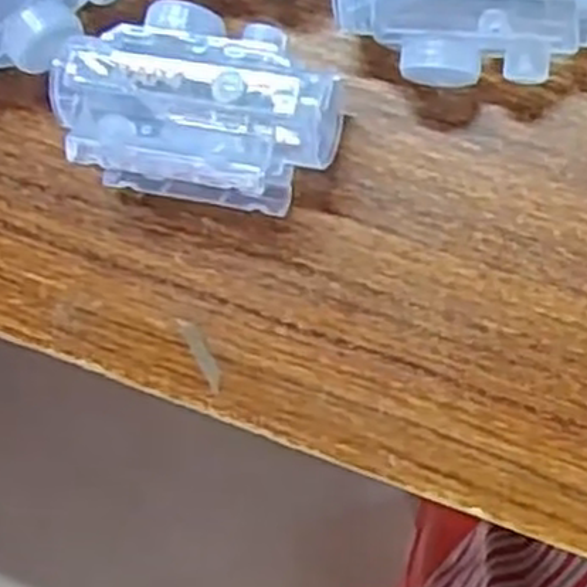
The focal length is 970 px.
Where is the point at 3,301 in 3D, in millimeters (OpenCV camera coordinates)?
(-78, 2, 276)

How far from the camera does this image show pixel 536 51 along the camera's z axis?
0.760 feet

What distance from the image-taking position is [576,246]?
24.2 centimetres

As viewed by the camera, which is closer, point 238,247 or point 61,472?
point 238,247

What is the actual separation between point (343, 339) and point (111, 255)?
0.068 meters

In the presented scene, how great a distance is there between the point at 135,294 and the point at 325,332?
0.173 feet

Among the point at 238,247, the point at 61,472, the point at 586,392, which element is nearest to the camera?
the point at 586,392

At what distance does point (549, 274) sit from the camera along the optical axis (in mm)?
243

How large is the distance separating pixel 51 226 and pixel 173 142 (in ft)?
0.174

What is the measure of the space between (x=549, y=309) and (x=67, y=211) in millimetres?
132

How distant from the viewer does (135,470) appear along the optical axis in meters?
1.014

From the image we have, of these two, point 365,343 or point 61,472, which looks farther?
point 61,472

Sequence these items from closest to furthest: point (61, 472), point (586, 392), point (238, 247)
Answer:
point (586, 392) → point (238, 247) → point (61, 472)

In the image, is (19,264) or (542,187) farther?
(19,264)

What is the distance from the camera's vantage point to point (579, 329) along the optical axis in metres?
0.240

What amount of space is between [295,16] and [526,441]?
0.129 m

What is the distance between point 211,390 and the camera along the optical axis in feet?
0.855

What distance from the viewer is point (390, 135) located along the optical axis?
0.255 metres

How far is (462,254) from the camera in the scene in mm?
249

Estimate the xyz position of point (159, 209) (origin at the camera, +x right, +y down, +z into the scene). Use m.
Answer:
(-0.036, -0.023, 0.269)

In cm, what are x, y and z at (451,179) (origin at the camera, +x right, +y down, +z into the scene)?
(4.1, -3.0, 25.1)

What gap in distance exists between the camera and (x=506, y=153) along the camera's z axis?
0.814 ft
